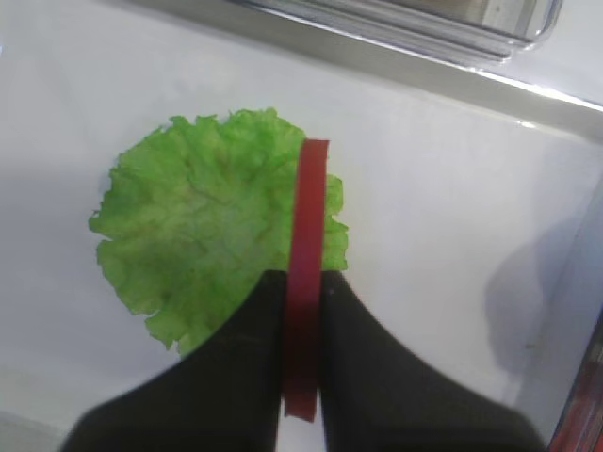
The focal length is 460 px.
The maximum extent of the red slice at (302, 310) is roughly 7 centimetres.
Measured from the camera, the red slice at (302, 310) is 10 centimetres away.
